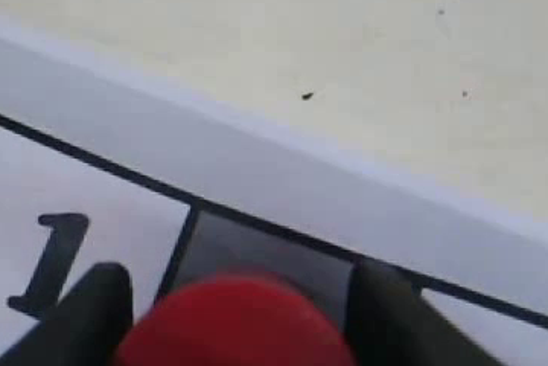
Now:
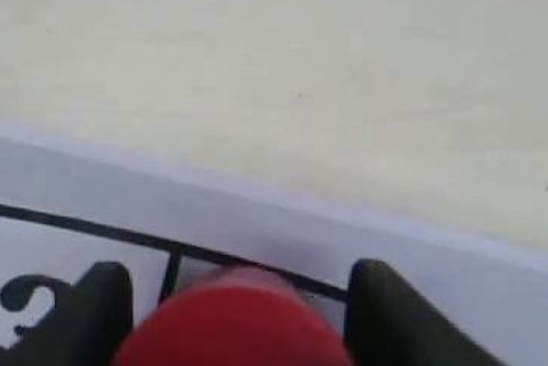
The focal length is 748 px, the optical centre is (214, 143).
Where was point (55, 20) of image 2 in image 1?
[543, 103]
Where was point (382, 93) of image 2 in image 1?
out of view
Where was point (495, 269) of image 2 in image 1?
out of view
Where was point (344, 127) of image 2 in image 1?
out of view
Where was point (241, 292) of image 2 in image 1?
moved
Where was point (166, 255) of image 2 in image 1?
out of view
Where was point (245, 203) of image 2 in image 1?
out of view
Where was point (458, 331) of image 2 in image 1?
on the gripper
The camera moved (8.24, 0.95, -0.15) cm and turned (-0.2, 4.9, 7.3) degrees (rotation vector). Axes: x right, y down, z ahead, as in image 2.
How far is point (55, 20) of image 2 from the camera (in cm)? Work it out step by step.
Same point in image 1: (543, 103)
Lens distortion: small
Without the rotation = (543, 103) rotated by (0.2, -4.9, -7.3) degrees = (462, 66)
Shift in x = 462 - 55 = 407 px
Pixels from centre = 462 - 214 = 248 px
Depth = (focal length * move right - pixels from centre * move ahead) / shift = (748 * 8.24 - 248 * (-0.15)) / 407 = (6163.52 - (-37.2)) / 407 = 6200.72 / 407 = 15.2 cm
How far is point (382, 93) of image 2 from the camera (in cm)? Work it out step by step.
Same point in image 1: out of view, so can't triangulate
Depth by eye ≈ 14.9 cm
